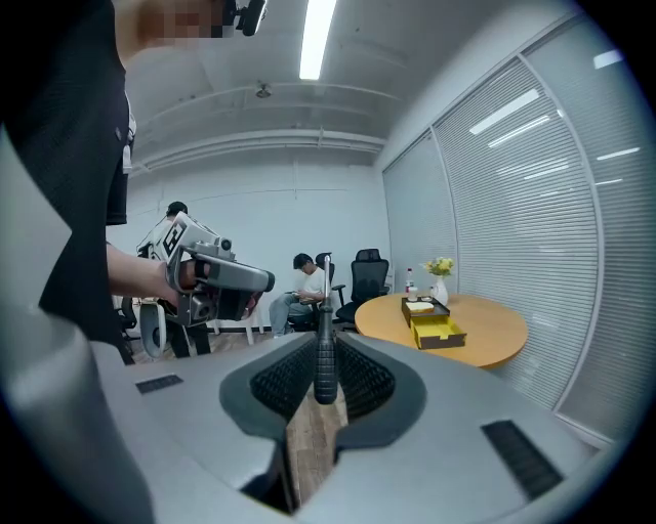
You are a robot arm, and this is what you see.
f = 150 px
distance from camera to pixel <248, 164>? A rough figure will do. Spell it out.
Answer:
seven feet
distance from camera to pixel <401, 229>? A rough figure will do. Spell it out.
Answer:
six feet
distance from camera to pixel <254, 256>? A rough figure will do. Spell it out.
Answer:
seven feet
